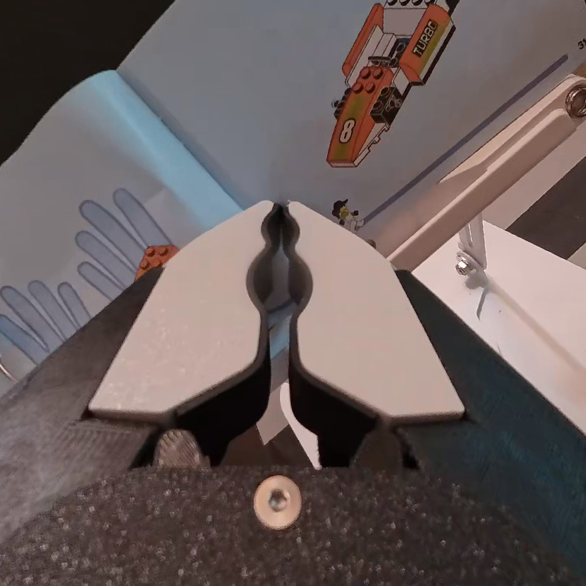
Okay, the spot at (428, 503) versus the spot at (186, 103): which one's closer to the camera? Tell me briefly.
The spot at (428, 503) is in front.

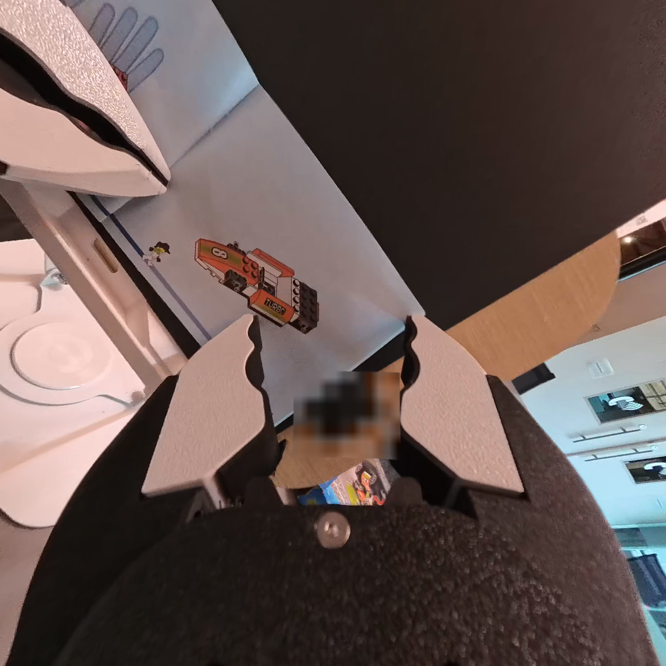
Okay, the spot at (661, 360) versus the spot at (111, 303): which one's closer to the camera? Tell me briefly.
The spot at (111, 303) is in front.

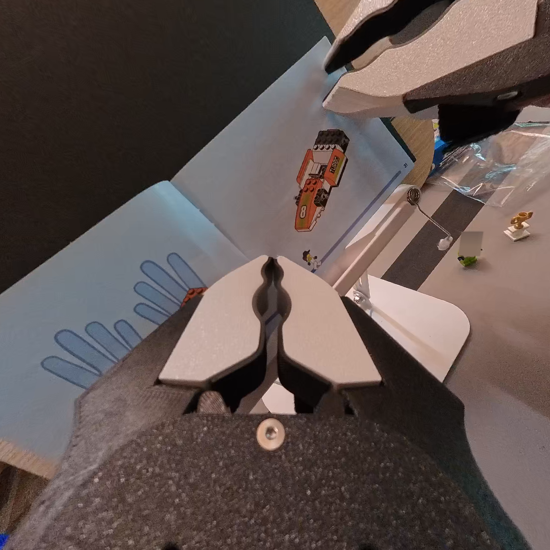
Okay, the spot at (420, 79) versus the spot at (200, 477): which one's closer to the camera? Tell me briefly.
The spot at (200, 477) is in front.

